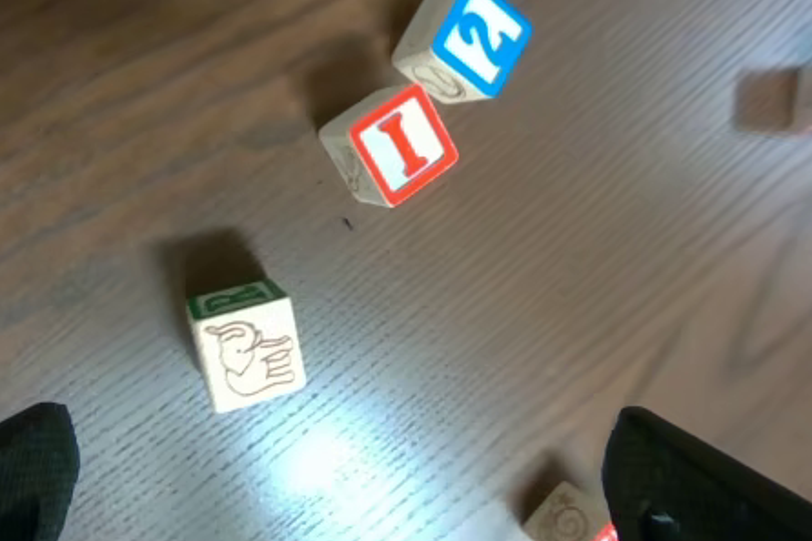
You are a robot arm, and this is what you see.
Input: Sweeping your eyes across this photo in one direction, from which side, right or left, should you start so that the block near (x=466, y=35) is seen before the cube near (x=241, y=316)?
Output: right
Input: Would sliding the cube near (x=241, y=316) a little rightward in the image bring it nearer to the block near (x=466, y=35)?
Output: yes
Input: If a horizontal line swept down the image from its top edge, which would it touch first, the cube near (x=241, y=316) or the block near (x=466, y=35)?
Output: the block
